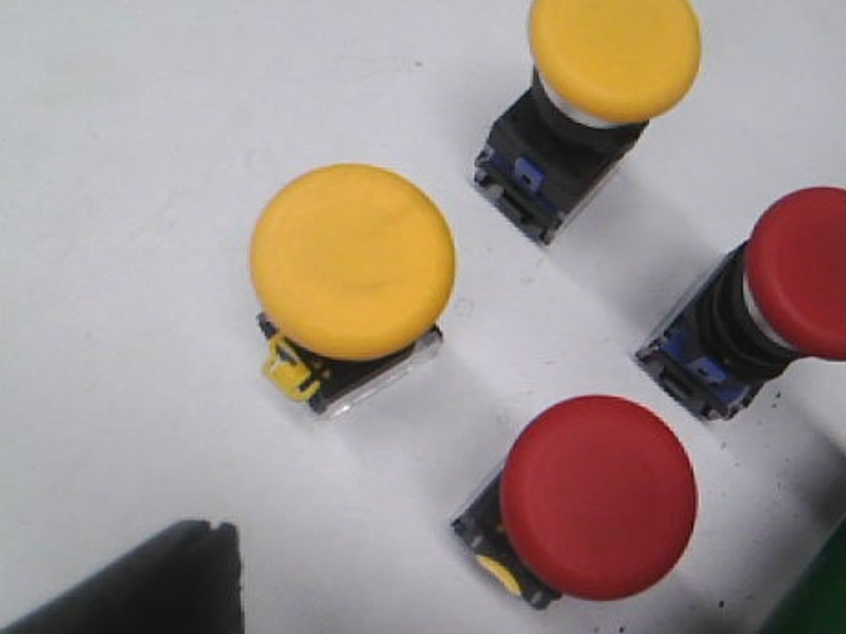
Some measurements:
the red button located at (596,478) broader than 25 millimetres
A. No B. Yes
B. Yes
Estimate the yellow button located at (352,245)'s real width, not how big it looks in the image.
A. 58 millimetres B. 88 millimetres C. 37 millimetres D. 136 millimetres
C. 37 millimetres
What's the depth of the red button located at (596,478) in this frame?
A. 43 millimetres B. 22 millimetres C. 86 millimetres D. 171 millimetres
D. 171 millimetres
What's the z-distance of the yellow button located at (352,245) from the camera?
A. 93 millimetres B. 51 millimetres C. 313 millimetres D. 171 millimetres
D. 171 millimetres
